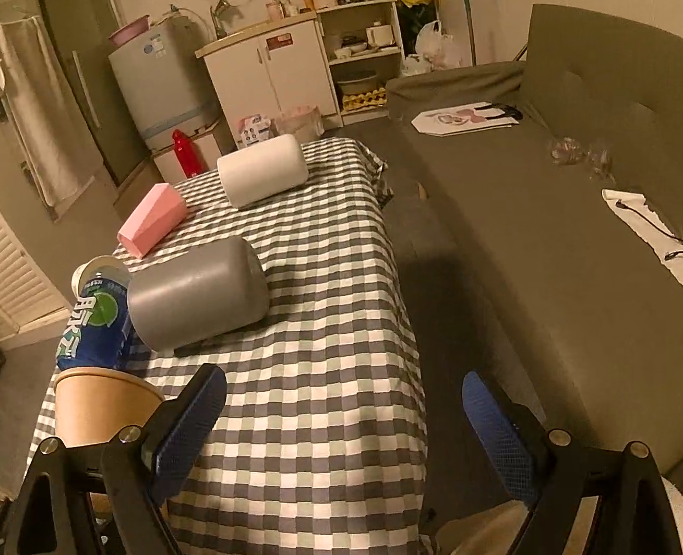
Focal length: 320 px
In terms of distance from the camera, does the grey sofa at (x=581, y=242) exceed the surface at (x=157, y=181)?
No.
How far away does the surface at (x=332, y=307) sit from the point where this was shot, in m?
The depth is 0.243 metres.
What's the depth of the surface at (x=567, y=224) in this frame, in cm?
51.9 centimetres or so.
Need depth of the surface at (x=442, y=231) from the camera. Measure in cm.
Close to 109.7 centimetres.
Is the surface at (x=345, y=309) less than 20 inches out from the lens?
Yes.
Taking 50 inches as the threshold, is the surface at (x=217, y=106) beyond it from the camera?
Yes.
